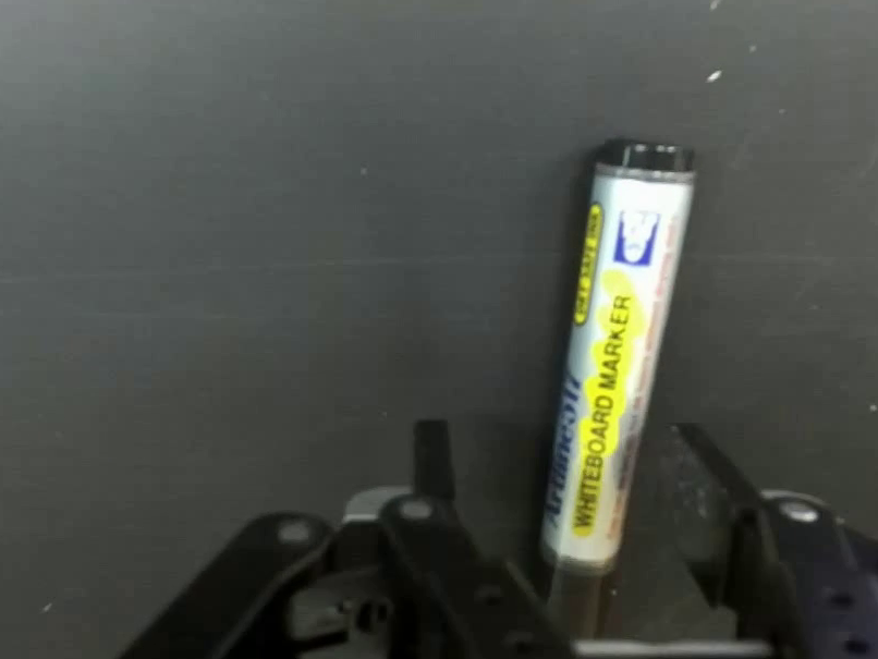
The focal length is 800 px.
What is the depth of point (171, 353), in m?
0.178
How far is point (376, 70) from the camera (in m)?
0.158
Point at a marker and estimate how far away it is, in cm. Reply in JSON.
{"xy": [643, 184], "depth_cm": 14.7}
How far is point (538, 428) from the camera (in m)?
0.186
